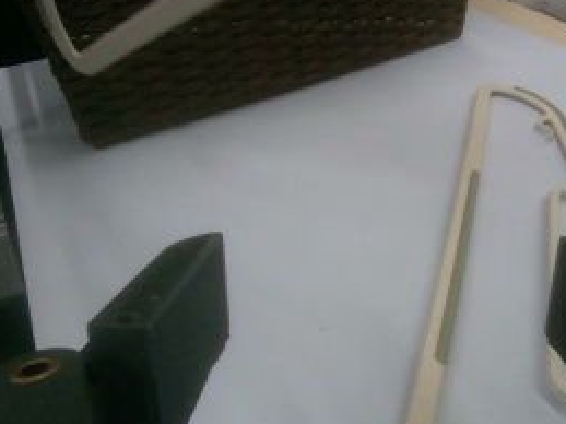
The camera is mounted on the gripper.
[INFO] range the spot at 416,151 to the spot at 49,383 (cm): 31
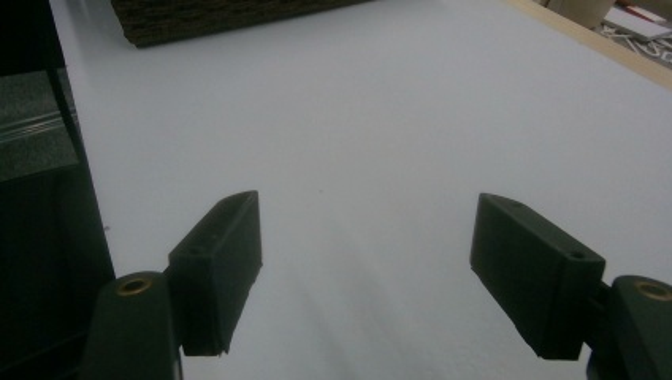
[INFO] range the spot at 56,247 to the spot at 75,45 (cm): 19
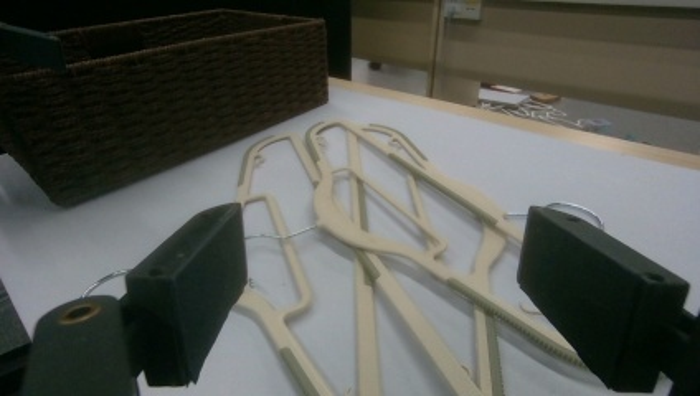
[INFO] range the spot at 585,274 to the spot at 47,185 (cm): 42
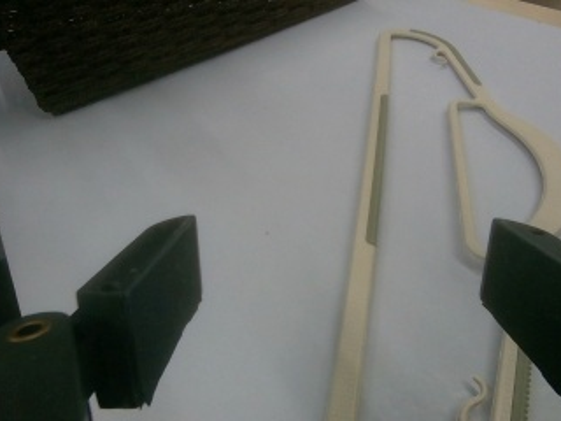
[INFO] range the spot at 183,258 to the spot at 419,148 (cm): 21
